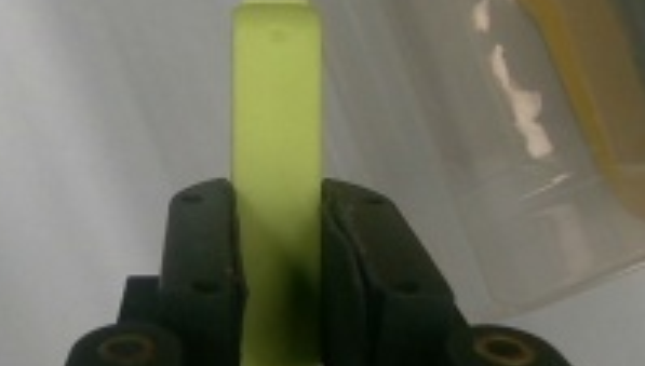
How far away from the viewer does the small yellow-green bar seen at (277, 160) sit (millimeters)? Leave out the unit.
92
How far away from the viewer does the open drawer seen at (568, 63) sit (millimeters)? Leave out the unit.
236
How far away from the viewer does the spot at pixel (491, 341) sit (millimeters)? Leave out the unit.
76
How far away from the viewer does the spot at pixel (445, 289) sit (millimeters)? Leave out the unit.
78
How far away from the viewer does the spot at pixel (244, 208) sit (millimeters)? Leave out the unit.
92
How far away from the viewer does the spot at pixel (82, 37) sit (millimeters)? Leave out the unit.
225
